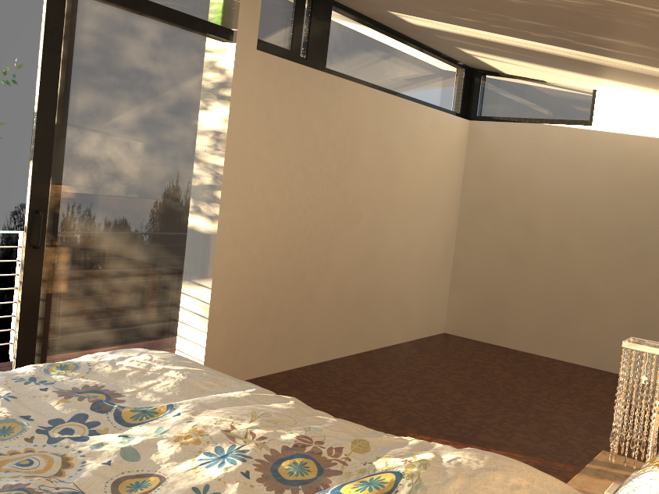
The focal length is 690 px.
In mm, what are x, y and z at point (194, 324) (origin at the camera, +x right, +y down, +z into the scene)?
(-758, 433, 3952)

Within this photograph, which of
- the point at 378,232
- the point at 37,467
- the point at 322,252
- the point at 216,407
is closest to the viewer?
the point at 37,467

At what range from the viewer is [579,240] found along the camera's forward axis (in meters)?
5.62

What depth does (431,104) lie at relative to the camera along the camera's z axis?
19.0 ft

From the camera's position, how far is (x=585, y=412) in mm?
4317

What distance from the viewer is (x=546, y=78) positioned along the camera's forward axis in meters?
5.69

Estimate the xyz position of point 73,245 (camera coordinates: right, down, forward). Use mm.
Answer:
(-1182, -9, 3288)

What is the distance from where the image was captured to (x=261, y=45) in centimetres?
404

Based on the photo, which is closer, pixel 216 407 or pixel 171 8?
pixel 216 407

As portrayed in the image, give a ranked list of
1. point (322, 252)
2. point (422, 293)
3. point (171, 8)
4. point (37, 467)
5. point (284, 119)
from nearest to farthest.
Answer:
point (37, 467), point (171, 8), point (284, 119), point (322, 252), point (422, 293)

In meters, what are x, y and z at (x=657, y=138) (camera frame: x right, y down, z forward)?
(2.57, -0.85, 5.24)

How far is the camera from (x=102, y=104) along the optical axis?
329cm

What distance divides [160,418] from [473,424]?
2.44 meters

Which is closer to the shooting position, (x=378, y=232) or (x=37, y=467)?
(x=37, y=467)

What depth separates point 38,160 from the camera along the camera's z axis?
3.09m

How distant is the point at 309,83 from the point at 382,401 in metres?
2.03

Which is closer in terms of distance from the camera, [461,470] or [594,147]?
[461,470]

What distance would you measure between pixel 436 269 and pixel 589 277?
130cm

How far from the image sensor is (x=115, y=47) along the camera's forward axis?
3.30 m

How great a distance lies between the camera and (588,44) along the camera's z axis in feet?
12.5

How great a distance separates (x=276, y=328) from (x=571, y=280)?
2658mm

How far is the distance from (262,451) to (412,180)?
13.6 feet

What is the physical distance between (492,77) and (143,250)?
12.7 ft
